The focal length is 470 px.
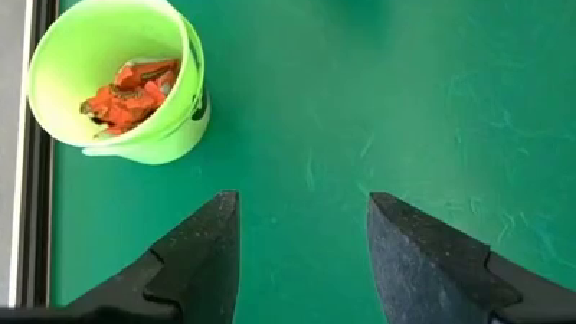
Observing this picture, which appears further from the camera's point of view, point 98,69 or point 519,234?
point 98,69

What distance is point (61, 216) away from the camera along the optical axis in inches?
18.57

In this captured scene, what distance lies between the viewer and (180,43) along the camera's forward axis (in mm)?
437

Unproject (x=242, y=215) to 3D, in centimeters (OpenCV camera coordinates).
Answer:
(-4.3, 5.0, 44.2)

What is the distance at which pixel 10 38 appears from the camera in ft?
5.46

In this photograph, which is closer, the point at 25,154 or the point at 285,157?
the point at 285,157

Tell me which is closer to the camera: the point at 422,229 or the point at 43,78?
the point at 422,229

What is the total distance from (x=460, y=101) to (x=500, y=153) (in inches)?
2.31

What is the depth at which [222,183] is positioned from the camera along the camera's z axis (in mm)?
454

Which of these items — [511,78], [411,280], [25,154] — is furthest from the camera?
[25,154]

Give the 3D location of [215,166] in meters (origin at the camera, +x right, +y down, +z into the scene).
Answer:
(-0.072, 0.004, 0.460)

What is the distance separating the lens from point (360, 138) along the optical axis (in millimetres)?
444

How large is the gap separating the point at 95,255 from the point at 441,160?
13.37 inches

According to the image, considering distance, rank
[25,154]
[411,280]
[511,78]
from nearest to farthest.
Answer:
[411,280], [511,78], [25,154]

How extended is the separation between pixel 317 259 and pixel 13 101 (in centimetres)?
154.6

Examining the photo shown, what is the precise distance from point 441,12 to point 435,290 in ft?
1.46

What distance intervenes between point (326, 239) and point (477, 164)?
149 mm

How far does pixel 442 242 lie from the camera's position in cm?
8.1

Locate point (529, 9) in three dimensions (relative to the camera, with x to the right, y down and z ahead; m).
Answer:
(0.233, -0.148, 0.452)

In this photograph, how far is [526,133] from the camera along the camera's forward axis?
1.383 ft

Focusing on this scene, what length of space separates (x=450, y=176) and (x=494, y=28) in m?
0.16

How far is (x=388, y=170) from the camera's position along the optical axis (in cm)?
43.2

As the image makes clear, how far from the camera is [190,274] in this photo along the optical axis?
0.219 ft
